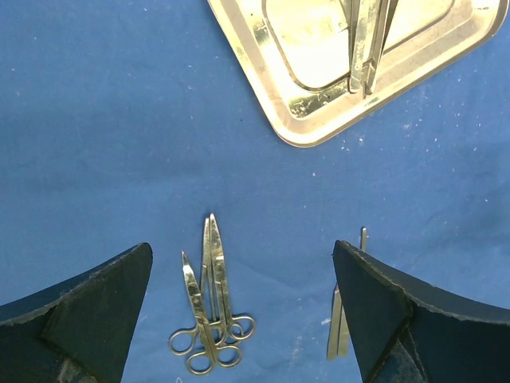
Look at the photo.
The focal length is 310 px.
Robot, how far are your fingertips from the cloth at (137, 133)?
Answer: 13.6 centimetres.
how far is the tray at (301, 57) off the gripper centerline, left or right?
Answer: 4.3 centimetres to the right.
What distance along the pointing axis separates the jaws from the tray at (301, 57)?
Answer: 16.6 centimetres.
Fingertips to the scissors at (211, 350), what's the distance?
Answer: 19.6 centimetres.
